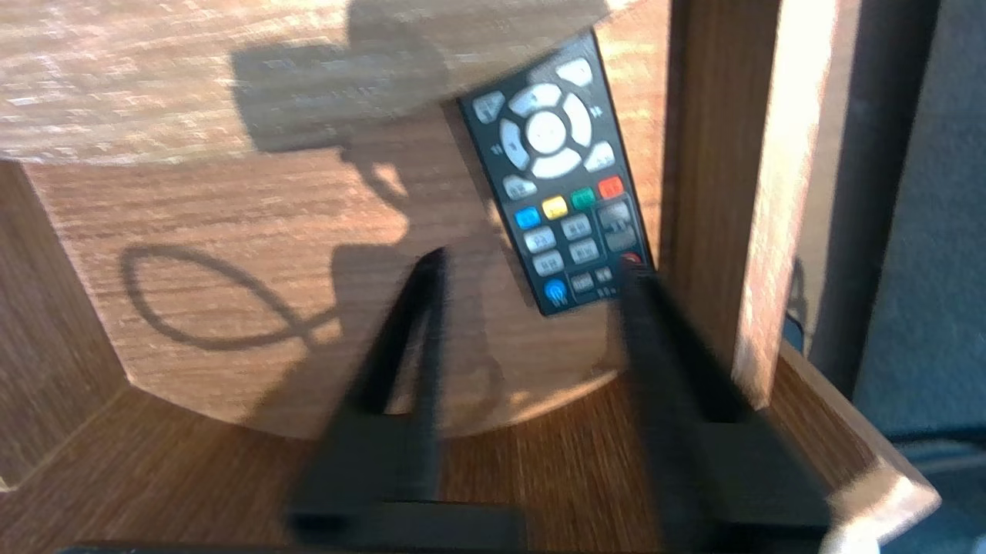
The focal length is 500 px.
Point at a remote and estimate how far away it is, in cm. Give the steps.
Position in the image: (558, 178)
Endpoints: (496, 204), (626, 154)
Apparent span = sqrt((626 - 496)^2 + (204 - 154)^2) = 139 px
Physical span: about 4.9 cm
Distance = focal length * physical span / apparent span = 500 * 4.9 / 139 = 17.6 cm
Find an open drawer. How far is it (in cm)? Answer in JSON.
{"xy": [192, 231], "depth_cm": 20.4}
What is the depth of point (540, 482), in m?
0.201
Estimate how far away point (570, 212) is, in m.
0.184
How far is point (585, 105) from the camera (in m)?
0.170
